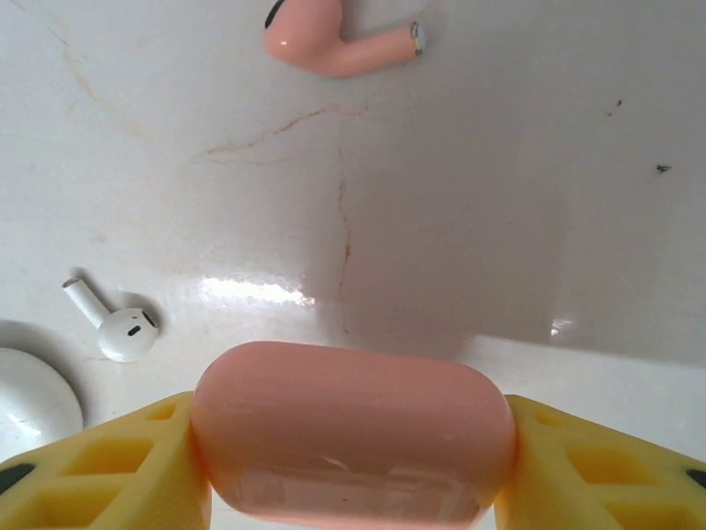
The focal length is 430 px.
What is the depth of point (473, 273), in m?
0.11
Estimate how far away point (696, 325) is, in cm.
10.0
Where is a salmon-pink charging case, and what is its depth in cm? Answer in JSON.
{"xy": [353, 425], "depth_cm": 6.7}
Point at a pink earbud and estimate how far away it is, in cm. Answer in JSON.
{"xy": [331, 42], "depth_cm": 8.7}
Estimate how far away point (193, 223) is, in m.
0.12
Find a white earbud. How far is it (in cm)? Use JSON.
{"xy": [116, 328], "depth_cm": 12.8}
